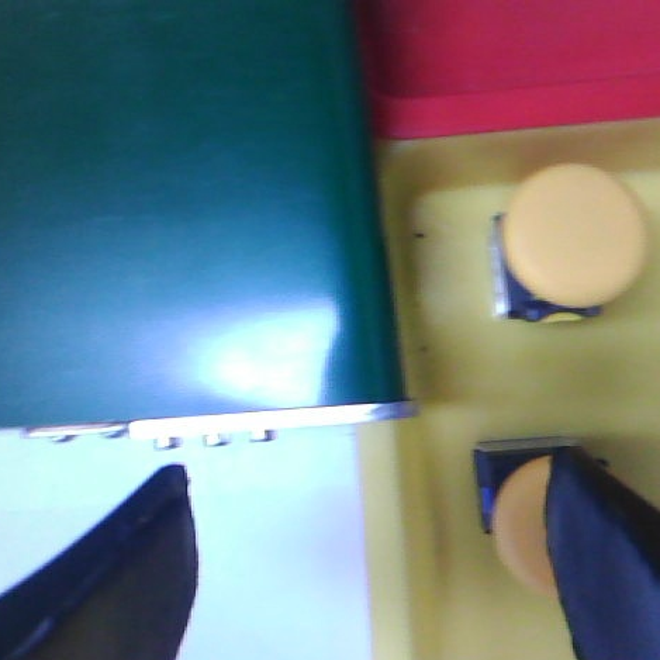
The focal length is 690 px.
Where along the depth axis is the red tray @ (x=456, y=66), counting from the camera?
26.4cm
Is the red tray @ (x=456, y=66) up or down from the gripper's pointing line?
up
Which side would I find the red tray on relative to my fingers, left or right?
right
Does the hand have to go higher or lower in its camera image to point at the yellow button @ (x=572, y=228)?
up
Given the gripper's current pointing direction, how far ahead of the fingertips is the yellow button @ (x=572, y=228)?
8.5cm
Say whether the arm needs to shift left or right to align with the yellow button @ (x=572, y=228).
right
